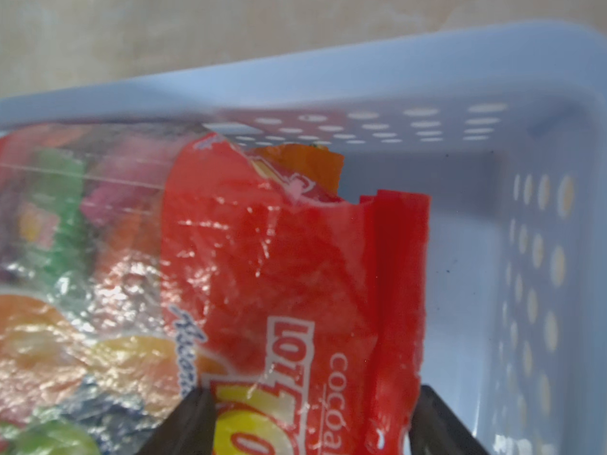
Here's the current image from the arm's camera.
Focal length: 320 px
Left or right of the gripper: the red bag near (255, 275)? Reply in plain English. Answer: Measured against the claw, the red bag near (255, 275) lies left.
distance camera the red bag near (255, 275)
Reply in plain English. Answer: The camera is separated from the red bag near (255, 275) by 8.0 cm.
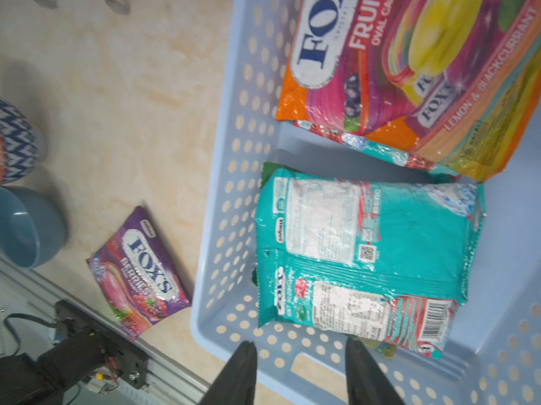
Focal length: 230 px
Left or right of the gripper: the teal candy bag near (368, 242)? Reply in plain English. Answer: Measured against the claw, the teal candy bag near (368, 242) lies right.
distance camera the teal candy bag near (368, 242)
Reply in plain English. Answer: The camera is separated from the teal candy bag near (368, 242) by 16.0 cm.
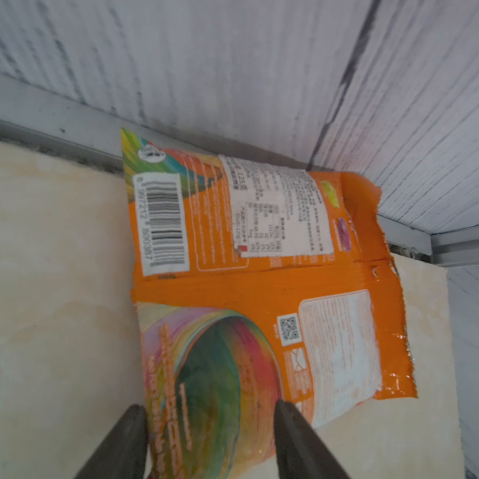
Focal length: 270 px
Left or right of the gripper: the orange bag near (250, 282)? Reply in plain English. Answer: Measured against the claw, the orange bag lies right.
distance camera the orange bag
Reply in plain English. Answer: The camera is separated from the orange bag by 10.8 cm.
